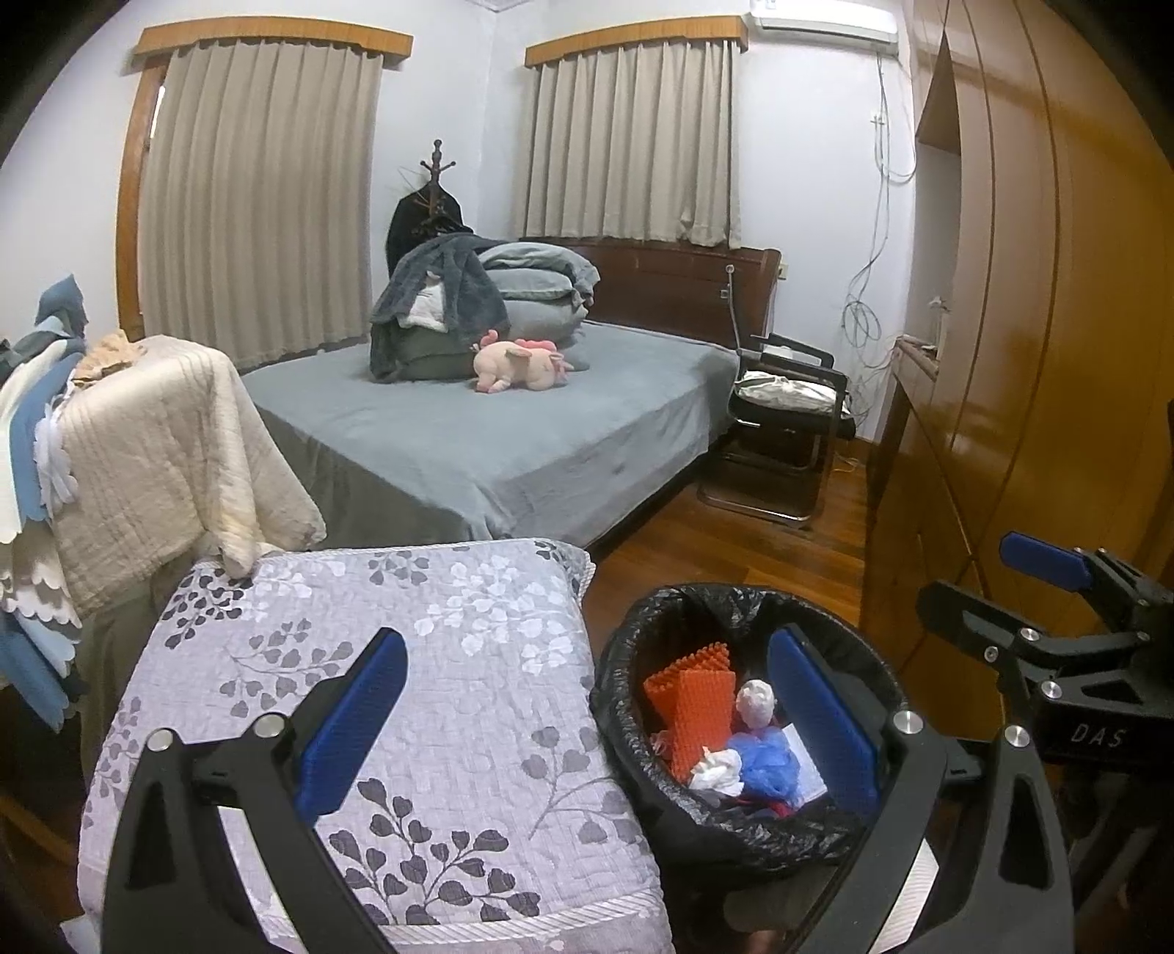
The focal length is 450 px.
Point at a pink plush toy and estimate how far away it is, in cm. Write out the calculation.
Position in the image: (503, 365)
Opposite edges: (474, 362), (562, 357)
Apparent size = √((562 - 474)² + (362 - 357)²) = 88 px
True size ≈ 27.7 cm
Depth = focal length × true size / apparent size = 450 × 27.7 / 88 = 141.6 cm
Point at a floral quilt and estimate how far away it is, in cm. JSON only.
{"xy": [483, 829], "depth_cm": 27.7}
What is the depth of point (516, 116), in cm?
234.2
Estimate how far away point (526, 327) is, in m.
1.469
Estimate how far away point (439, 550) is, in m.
0.583
